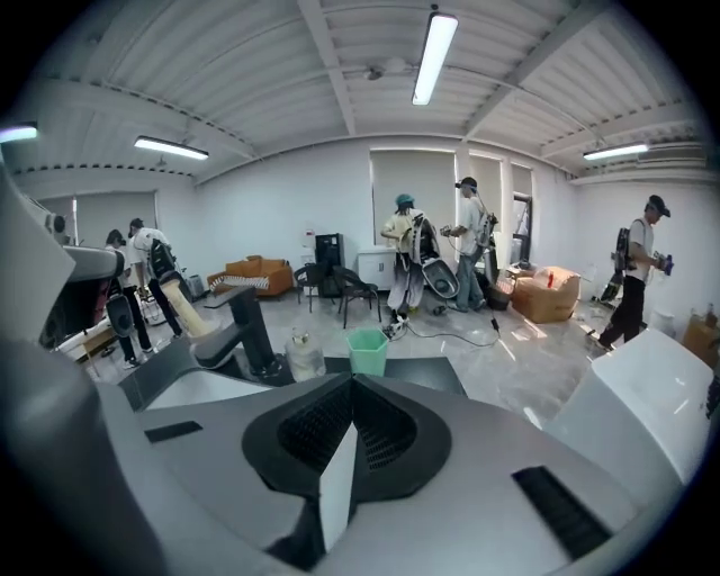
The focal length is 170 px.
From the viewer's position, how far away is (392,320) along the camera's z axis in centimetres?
204.0

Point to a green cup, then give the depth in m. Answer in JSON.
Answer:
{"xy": [366, 351], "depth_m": 0.258}

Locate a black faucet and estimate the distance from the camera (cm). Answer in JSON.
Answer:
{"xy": [254, 327], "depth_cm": 29.9}

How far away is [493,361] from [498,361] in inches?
2.24

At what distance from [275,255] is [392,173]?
8.559 feet

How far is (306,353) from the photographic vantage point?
0.284 m

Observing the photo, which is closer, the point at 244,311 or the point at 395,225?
the point at 244,311

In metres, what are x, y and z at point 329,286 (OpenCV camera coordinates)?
(-0.486, -0.064, 2.824)

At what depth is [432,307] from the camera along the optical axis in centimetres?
228.0

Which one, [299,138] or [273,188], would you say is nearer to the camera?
[299,138]

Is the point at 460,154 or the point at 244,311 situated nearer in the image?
the point at 244,311

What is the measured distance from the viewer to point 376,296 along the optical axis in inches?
74.24

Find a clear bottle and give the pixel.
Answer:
[302,356]

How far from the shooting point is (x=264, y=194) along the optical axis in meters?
2.708

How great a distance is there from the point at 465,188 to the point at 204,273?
5.334 m

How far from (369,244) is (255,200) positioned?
7.693 feet

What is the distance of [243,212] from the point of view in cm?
283.6

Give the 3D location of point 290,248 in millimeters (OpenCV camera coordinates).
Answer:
(-1251, -784, 3002)

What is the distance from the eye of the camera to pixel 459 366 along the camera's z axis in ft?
4.007

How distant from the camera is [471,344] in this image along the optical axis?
4.775 ft
